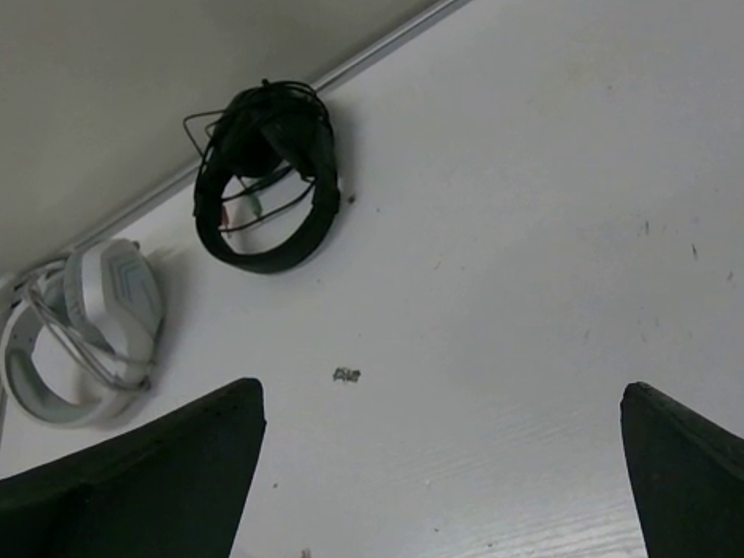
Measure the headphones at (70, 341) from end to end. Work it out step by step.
Physical span ≈ 18.7 cm
Opposite edges: (0, 365), (163, 311)
Apparent span = √((163 − 0)² + (365 − 311)²) = 172 px
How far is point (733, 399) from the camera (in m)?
0.36
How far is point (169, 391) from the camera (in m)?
0.63
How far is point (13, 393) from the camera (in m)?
0.64
